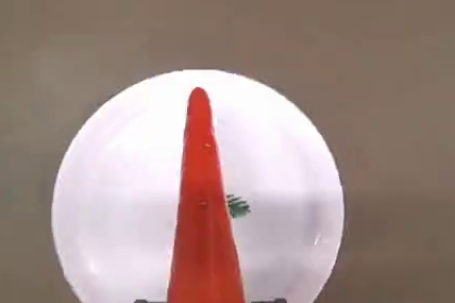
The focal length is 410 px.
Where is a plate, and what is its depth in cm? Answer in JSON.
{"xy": [117, 185], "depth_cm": 26.5}
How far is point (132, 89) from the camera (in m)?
0.252
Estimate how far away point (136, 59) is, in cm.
26.9
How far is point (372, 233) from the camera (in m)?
0.292
